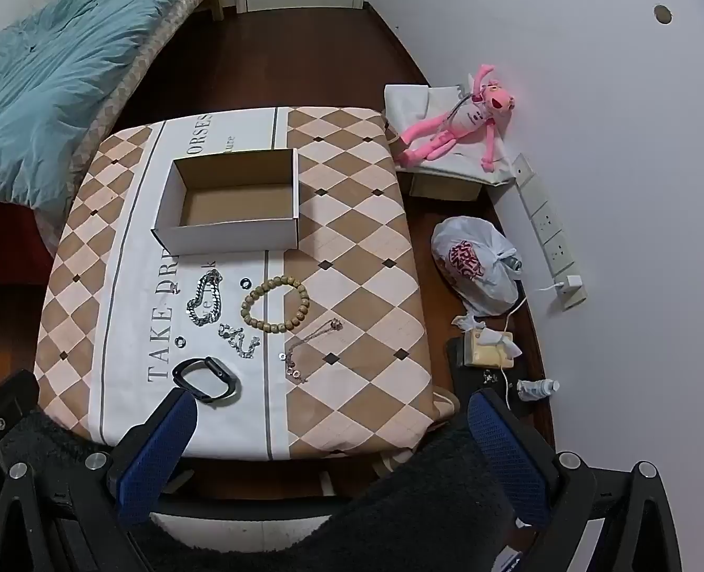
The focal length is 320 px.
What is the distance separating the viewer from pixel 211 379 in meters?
0.337

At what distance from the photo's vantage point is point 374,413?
0.347 meters

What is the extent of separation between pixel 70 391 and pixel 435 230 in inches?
36.63

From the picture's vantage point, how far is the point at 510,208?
872mm

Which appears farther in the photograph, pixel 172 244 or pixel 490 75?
pixel 490 75

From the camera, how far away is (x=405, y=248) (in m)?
0.435

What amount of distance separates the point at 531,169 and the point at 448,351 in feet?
1.813

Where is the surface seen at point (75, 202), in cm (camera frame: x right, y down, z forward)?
(-48.6, -15.7, 40.5)

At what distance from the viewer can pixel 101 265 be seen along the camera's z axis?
36.9 centimetres

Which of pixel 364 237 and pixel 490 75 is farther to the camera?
pixel 490 75

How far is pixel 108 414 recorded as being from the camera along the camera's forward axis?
0.967ft

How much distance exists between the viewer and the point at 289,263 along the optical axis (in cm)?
40.7

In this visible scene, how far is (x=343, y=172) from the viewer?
1.567 ft

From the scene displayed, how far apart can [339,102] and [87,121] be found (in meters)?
1.011

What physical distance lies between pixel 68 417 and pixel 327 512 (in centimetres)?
36.5

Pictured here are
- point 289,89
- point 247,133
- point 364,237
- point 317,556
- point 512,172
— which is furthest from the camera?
point 289,89

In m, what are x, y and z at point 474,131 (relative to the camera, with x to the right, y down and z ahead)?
(0.382, -0.476, 0.870)

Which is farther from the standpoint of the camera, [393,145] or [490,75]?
[490,75]

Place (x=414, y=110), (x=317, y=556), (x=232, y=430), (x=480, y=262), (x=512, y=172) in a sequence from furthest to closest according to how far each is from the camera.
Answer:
(x=414, y=110), (x=512, y=172), (x=480, y=262), (x=232, y=430), (x=317, y=556)

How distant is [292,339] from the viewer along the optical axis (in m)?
0.369

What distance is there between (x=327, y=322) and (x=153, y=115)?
54.31 inches

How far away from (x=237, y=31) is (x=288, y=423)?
7.291 ft

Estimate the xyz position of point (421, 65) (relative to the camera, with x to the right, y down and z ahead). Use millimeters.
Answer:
(344, -1042, 1250)
